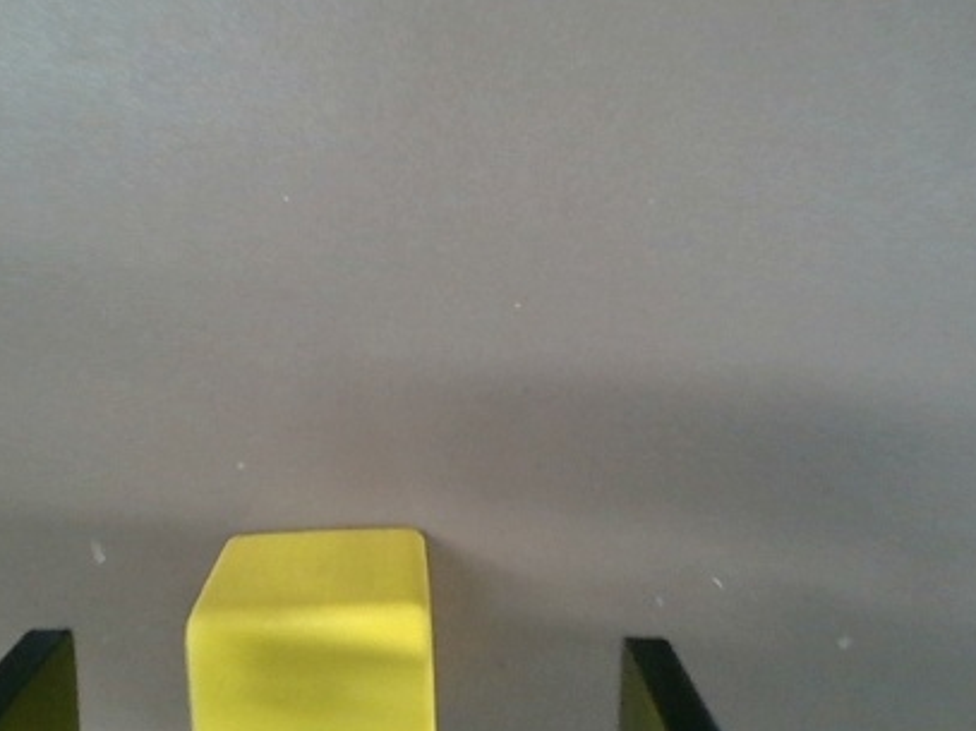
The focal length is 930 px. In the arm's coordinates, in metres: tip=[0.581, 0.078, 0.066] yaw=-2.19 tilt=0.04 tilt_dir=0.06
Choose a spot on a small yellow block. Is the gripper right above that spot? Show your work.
Small yellow block: pixel (308, 624)
Going straight down, the gripper lands at: (370, 589)
Gap right in the picture ≈ -0.012 m
Gap up in the picture ≈ -0.004 m
Picture right, in the arm's axes = (cos(yaw), sin(yaw)) = (cos(-2.19), sin(-2.19)) = (-0.580, -0.814)
Picture up, in the arm's axes = (-sin(yaw), cos(yaw)) = (0.814, -0.580)
Move = gap right × picture right + gap up × picture up = -0.012 × (-0.580, -0.814) + (-0.004) × (0.814, -0.580) = (0.004, 0.012) m
Target = tip + move = (0.581, 0.078) + (0.004, 0.012) = (0.585, 0.090) m
Distance to move = √(0.004² + 0.012²) = 0.013 m
Lined up (within 0.02 m)? 0.013 < 0.02, so yes
